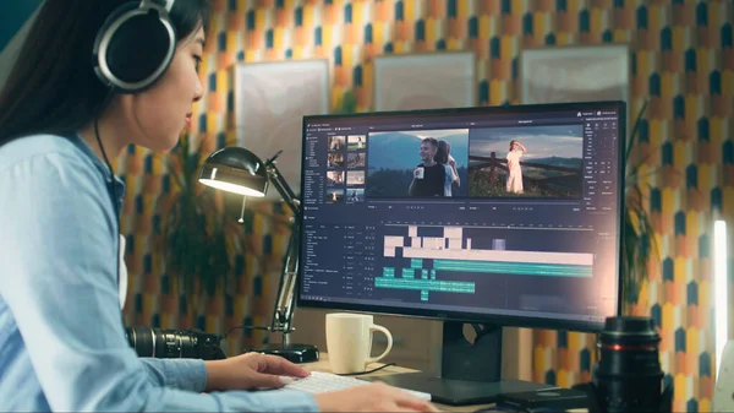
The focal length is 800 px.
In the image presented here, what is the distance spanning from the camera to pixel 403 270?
4.66ft

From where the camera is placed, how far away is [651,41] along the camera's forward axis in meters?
3.71

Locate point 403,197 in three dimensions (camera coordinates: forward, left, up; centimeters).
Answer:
(143, -6, 2)

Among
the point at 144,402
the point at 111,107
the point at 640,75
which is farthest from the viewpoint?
the point at 640,75

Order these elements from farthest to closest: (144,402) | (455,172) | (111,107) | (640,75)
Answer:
1. (640,75)
2. (455,172)
3. (111,107)
4. (144,402)

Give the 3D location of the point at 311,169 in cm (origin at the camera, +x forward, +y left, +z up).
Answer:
(154, 11, 7)

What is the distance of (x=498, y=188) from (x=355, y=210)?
282mm

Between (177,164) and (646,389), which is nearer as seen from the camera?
(646,389)

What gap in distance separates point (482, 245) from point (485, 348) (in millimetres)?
192

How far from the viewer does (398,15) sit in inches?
162

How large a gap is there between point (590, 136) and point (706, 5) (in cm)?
279

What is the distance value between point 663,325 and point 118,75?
125 inches

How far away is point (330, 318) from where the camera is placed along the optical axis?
1534mm

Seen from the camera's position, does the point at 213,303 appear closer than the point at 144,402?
No

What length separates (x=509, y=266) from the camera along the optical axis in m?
1.33

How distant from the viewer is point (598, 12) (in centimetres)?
379

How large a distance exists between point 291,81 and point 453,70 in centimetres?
87

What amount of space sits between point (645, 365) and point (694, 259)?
9.28 feet

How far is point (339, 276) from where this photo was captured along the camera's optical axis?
1.48 m

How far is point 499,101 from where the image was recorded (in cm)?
391

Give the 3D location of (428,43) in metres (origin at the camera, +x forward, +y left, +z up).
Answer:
(4.06, -0.31, 0.83)

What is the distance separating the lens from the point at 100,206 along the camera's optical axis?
0.95 m

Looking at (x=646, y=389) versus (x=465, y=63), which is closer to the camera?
(x=646, y=389)
